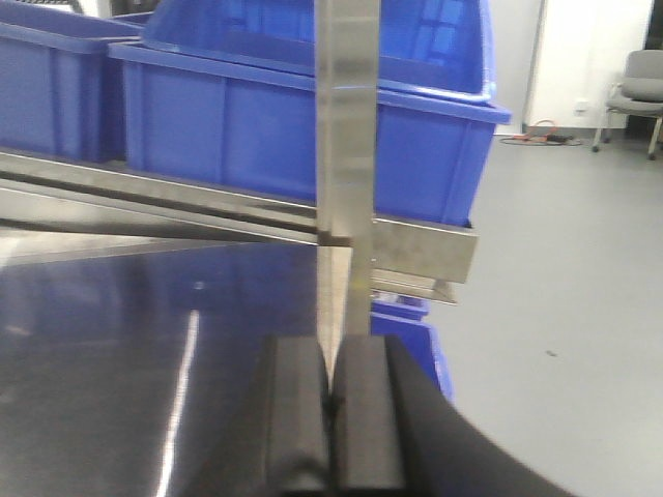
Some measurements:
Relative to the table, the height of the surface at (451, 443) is 7 inches.
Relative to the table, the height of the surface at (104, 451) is 0 inches.
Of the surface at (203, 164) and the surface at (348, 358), the surface at (348, 358) is higher.
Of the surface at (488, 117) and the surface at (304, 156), the surface at (304, 156) is lower.
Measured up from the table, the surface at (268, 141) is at 4 inches.
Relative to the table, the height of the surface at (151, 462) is 0 inches.
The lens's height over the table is 9 inches.
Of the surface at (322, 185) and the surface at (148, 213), the surface at (322, 185) is higher.
